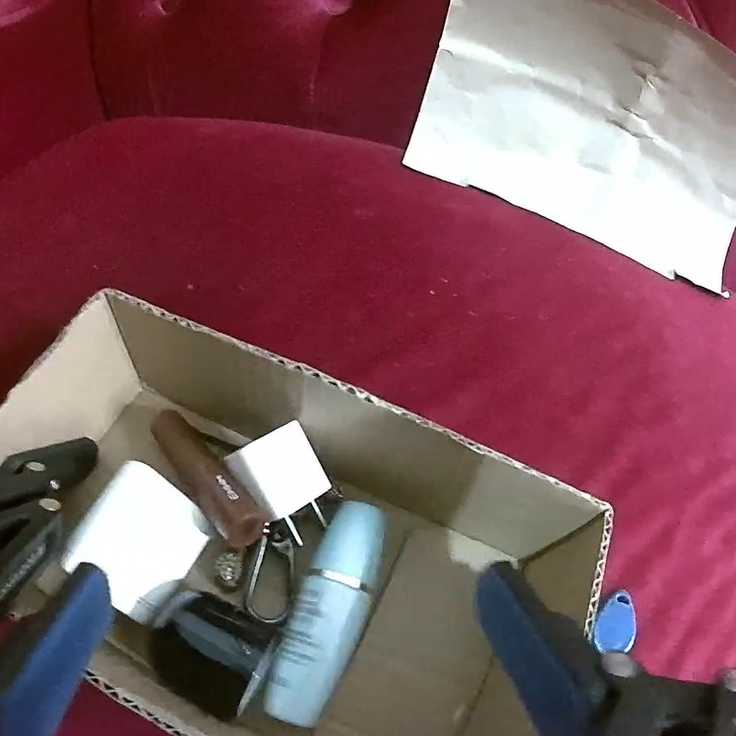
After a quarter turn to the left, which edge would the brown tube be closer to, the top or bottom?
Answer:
bottom
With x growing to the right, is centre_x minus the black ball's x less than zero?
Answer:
no
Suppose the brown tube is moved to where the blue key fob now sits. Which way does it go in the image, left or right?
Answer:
right
